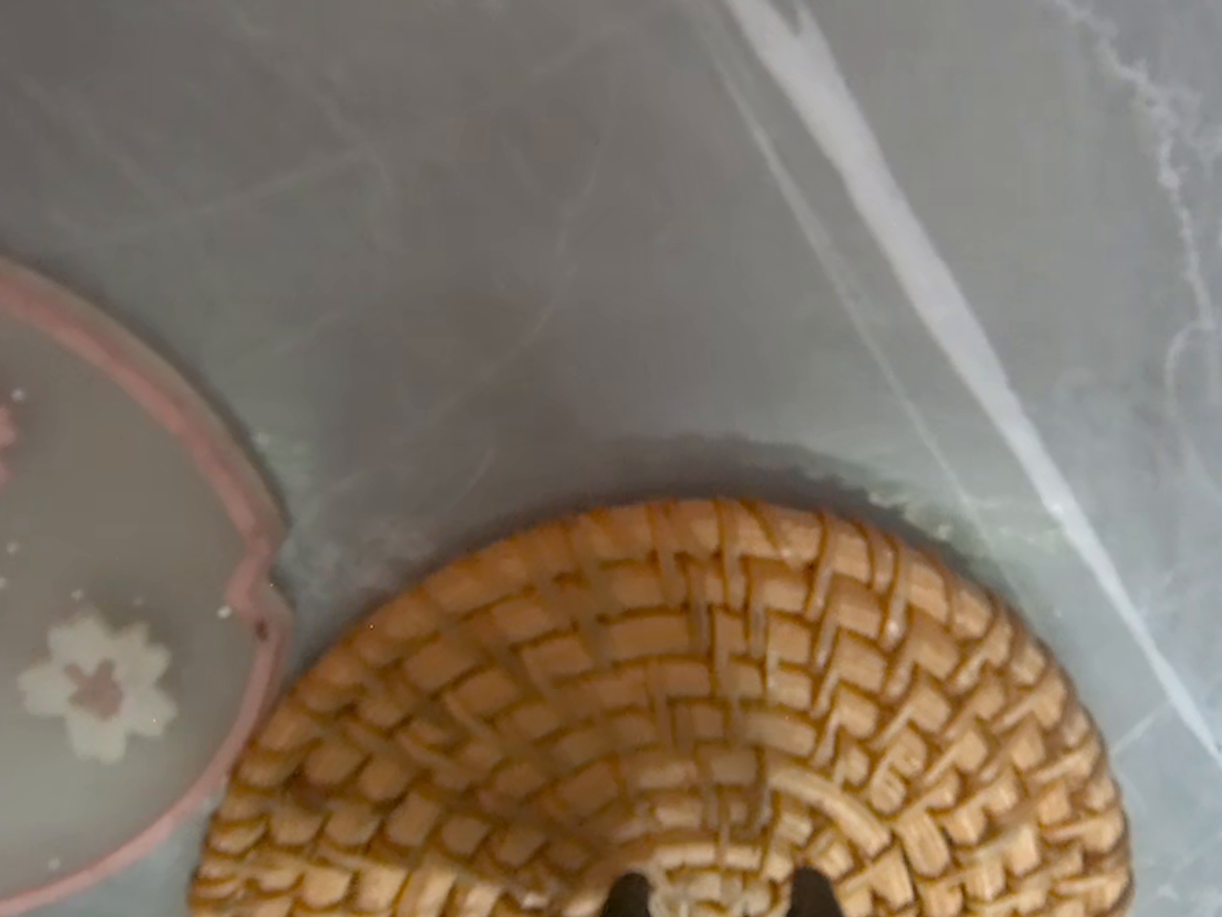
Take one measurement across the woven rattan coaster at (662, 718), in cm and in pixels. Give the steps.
Actual size ≈ 10.3 cm
Edges: (198, 868), (1130, 868)
Apparent size = 1130 - 198 = 932 px
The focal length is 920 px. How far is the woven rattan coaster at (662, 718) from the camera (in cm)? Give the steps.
Distance = focal length × actual size / apparent size = 920 × 10.3 / 932 = 10.2 cm
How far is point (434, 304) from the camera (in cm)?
8.8
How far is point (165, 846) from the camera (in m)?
0.10
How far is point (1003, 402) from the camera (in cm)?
10.0
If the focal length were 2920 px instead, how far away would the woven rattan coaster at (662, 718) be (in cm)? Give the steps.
Distance = focal length × actual size / apparent size = 2920 × 10.3 / 932 = 32.3 cm
